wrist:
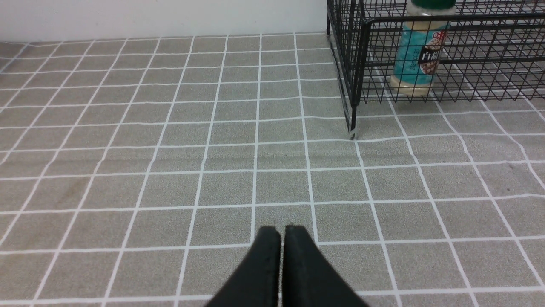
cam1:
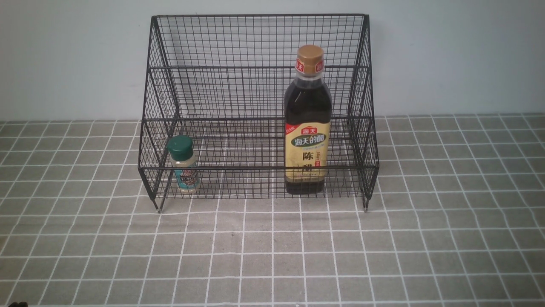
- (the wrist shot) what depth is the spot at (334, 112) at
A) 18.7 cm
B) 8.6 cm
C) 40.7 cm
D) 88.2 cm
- C
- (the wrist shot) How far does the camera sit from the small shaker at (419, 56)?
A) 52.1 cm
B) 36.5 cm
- B
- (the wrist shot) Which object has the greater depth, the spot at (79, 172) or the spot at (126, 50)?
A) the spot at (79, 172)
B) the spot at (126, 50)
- B
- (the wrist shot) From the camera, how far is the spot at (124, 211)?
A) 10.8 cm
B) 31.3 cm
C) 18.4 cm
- B
